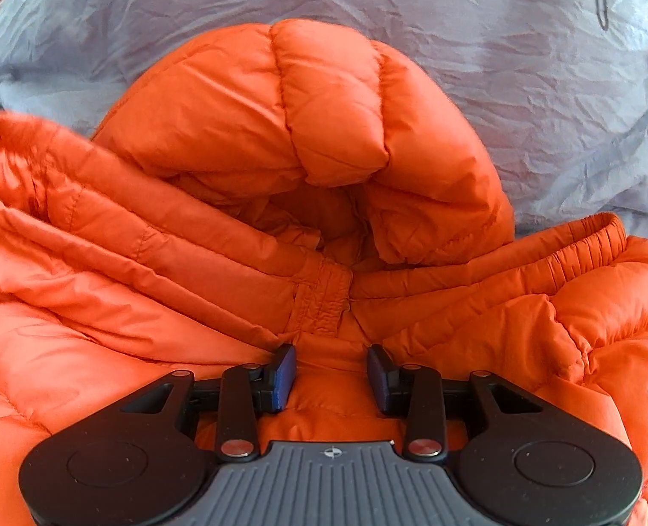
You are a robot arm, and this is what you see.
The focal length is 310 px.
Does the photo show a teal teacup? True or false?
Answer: False
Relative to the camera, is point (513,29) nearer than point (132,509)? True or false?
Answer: False
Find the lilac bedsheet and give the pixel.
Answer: (561,113)
